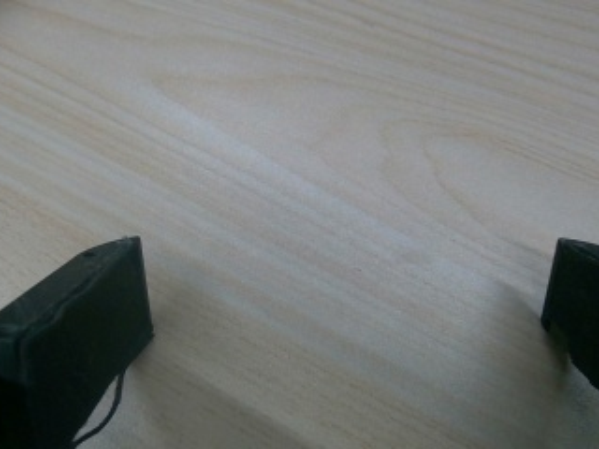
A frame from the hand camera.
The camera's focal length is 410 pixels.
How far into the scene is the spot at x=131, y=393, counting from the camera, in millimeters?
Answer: 91 millimeters
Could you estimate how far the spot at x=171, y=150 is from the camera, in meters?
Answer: 0.120 meters
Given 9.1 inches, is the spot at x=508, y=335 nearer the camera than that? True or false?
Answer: True
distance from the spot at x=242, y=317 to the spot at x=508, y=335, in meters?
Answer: 0.063 meters
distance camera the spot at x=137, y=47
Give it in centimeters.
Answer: 14.0 centimeters
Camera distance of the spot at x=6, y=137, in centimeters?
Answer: 12.4 centimeters
